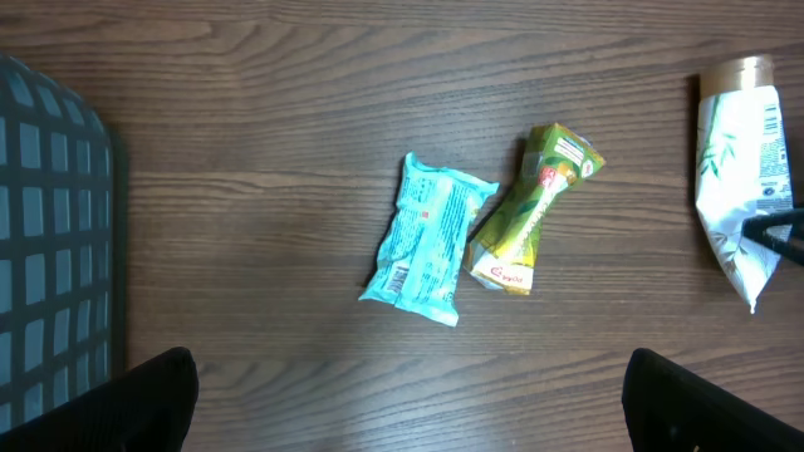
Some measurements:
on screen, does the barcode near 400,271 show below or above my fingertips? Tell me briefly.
The barcode near 400,271 appears above the fingertips in the photo.
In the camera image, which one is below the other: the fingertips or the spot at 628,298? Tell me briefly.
In the camera image, the fingertips are below the spot at 628,298.
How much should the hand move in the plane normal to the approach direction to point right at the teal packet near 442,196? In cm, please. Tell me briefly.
The gripper should go 3.2 cm right and 4.9 cm down.
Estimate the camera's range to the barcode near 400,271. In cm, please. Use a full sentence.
The z-distance from the camera to the barcode near 400,271 is 32.9 cm.
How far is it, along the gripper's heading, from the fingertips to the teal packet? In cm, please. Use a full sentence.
In the pointing direction, the distance still to close between the jaws and the teal packet is 23.3 cm.
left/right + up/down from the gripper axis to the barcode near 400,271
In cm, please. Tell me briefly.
Shift 0.2 cm left and 10.5 cm down.
